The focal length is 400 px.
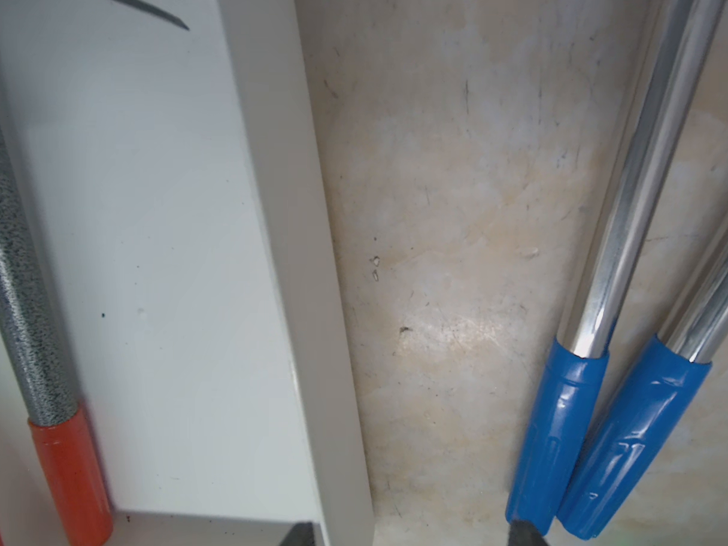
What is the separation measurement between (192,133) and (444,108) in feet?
0.37

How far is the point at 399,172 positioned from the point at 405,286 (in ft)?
0.17

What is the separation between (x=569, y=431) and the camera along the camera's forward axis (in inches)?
6.90

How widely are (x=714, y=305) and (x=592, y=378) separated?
54 mm

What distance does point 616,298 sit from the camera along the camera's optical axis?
0.499 feet

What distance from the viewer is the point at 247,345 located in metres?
0.23

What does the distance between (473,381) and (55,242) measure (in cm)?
22.9

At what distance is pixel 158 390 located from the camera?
25.5 cm

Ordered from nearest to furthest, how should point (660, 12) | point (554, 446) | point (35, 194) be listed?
point (660, 12) → point (554, 446) → point (35, 194)

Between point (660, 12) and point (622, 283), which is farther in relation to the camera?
point (622, 283)

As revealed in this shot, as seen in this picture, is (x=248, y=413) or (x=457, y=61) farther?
(x=248, y=413)

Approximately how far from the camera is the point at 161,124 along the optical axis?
197 millimetres

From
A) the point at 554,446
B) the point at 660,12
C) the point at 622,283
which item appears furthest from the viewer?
the point at 554,446

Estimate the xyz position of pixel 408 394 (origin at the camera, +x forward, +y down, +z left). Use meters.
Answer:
(0.221, 0.064, -0.025)

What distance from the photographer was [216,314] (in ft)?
0.74

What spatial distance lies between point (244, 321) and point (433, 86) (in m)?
0.14

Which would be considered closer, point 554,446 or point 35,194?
point 554,446

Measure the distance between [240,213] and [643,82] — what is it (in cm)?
17.3

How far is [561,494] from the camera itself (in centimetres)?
19.1

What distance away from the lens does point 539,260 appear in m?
0.18

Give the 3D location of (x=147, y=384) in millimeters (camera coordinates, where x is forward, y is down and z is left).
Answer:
(255, 62, 126)

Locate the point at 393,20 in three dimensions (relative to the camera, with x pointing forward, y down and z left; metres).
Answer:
(0.162, -0.091, -0.012)

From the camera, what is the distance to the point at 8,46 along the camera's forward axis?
0.666 feet
